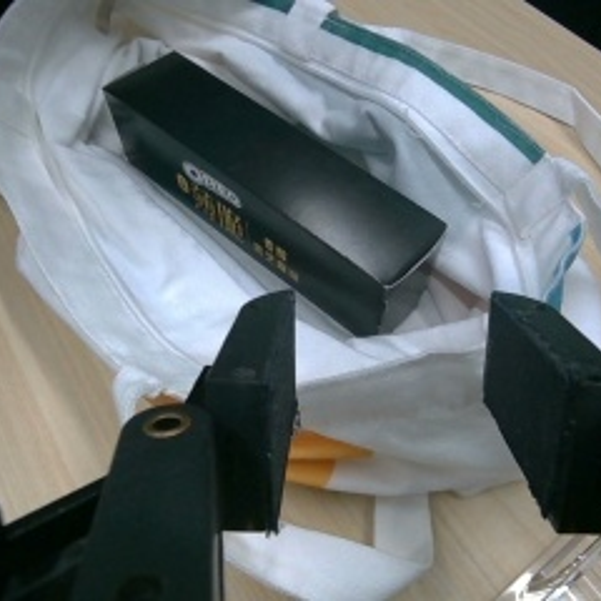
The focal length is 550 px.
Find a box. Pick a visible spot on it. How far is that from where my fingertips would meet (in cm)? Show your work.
Where the fingertips would meet: pixel (387, 331), depth ~ 11.2 cm
Box: pixel (279, 189), depth ~ 24.9 cm
Ahead = object depth - fingertip depth = 24.9 - 11.2 = 13.7 cm
Right of the fingertips ~ -3.9 cm
Down from the fingertips ~ -5.7 cm
Straight-line distance = sqrt(ahead**2 + right**2 + down**2) = sqrt(13.7**2 + (-3.9)**2 + (-5.7)**2) = 15.3 cm
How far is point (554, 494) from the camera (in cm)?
7.7
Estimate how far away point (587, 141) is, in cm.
38.5
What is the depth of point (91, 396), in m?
0.24
